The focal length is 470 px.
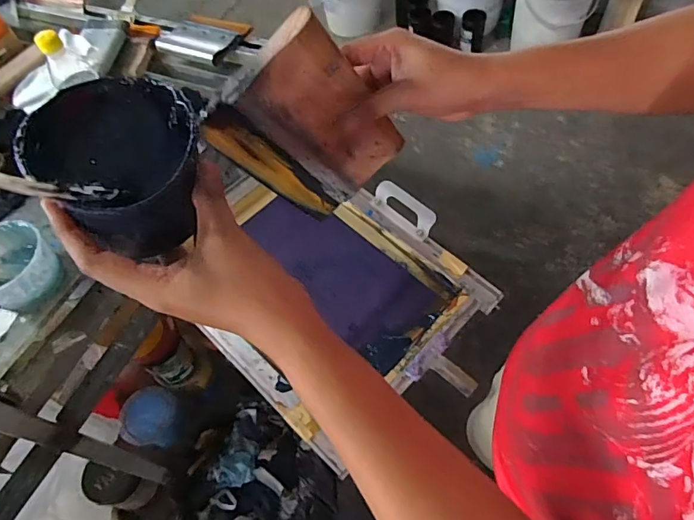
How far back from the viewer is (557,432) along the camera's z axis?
326mm

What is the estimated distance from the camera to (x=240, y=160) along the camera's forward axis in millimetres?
395

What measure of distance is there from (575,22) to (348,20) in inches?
33.88

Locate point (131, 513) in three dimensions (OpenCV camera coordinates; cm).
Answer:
(-45.9, 53.9, 100.2)

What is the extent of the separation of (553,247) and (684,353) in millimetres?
1273

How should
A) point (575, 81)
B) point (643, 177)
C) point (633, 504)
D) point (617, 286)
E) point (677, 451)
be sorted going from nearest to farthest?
1. point (677, 451)
2. point (633, 504)
3. point (617, 286)
4. point (575, 81)
5. point (643, 177)

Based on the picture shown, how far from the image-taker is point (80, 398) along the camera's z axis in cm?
71.5

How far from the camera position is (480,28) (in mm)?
1884

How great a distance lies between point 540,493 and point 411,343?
15.10 inches

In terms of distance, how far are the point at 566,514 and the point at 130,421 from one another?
38.03 inches

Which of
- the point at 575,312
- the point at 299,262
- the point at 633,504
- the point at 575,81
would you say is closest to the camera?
the point at 633,504

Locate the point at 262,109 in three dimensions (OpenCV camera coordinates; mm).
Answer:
(-64, -115, 361)

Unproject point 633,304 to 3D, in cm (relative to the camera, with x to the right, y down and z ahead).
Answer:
(17.3, 2.7, 28.8)

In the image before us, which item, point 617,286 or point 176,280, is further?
point 617,286

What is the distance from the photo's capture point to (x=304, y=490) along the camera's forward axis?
3.017 ft

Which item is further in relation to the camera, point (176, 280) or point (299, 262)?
point (299, 262)

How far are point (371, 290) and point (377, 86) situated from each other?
0.42m

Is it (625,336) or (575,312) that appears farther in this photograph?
(575,312)

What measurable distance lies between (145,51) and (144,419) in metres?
0.77

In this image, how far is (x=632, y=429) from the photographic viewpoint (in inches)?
10.66

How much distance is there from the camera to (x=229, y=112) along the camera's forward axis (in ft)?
1.14

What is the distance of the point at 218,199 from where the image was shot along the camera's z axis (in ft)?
1.00

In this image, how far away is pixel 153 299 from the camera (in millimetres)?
284
